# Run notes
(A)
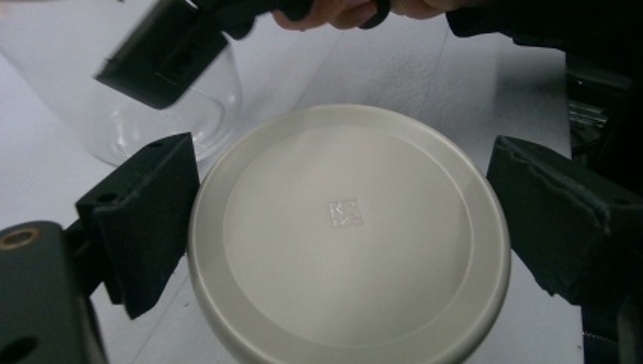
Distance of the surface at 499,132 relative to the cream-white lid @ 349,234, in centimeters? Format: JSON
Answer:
{"estimate_cm": 21.9}
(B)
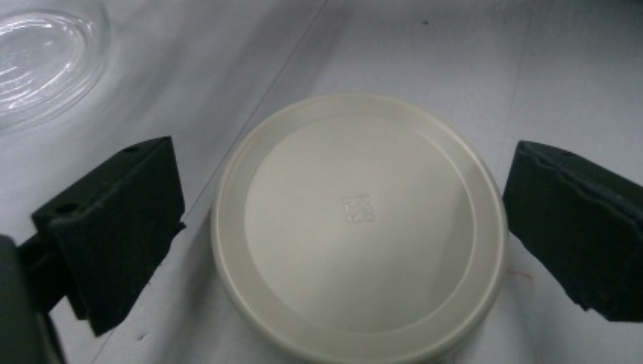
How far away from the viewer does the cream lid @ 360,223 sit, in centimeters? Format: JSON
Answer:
{"estimate_cm": 9.0}
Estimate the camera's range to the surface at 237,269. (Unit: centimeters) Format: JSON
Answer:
{"estimate_cm": 8.3}
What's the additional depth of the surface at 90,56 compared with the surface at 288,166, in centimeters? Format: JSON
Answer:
{"estimate_cm": 4.2}
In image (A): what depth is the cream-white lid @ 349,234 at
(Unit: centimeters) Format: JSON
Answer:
{"estimate_cm": 7.4}
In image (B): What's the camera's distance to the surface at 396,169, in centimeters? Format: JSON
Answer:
{"estimate_cm": 9.7}
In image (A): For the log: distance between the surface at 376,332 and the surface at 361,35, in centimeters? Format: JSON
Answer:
{"estimate_cm": 30.2}
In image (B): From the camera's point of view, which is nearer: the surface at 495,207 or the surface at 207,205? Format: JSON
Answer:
{"estimate": "surface at 495,207"}
